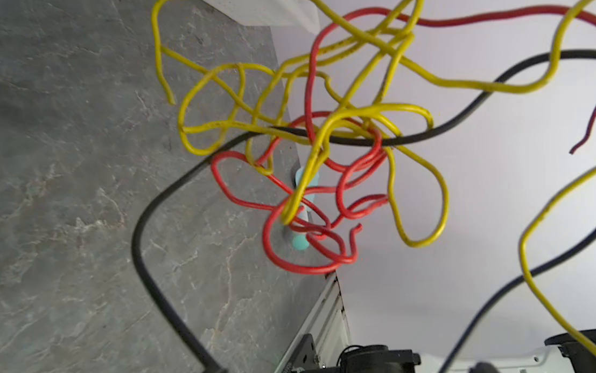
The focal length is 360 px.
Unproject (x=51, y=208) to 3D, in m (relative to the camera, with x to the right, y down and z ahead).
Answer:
(-0.135, 0.011, 0.221)

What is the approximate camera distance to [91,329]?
0.23 meters

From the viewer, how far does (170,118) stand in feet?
1.10

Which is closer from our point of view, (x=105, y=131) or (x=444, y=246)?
(x=105, y=131)

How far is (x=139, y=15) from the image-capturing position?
324 mm

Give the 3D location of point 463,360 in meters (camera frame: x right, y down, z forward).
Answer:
(0.330, 0.321, 0.688)

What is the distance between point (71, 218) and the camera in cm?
23.1

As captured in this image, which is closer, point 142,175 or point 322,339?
point 142,175

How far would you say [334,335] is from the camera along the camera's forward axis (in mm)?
649

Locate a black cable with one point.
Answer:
[143, 274]

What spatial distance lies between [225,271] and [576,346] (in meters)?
0.41

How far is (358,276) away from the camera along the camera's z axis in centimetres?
72.9

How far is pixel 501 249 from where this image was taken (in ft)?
2.11

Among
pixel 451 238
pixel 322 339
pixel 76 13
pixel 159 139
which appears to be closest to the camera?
pixel 76 13

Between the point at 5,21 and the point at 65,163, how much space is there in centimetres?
7.6

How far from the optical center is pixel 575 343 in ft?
1.30

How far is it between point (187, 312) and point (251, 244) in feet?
0.43

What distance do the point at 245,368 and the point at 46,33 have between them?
301 mm
